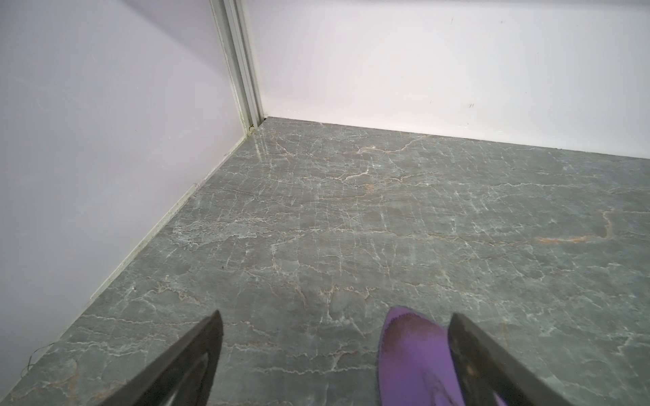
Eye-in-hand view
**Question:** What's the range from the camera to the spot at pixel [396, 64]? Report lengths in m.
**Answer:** 0.38 m

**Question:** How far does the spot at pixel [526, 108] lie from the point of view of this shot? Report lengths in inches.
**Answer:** 14 in

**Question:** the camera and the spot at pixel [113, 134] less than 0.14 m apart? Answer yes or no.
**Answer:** no

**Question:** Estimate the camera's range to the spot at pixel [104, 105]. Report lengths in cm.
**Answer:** 23 cm

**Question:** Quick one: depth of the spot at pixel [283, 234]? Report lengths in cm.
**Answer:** 25 cm

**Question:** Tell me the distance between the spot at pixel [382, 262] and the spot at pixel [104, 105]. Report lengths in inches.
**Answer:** 12 in

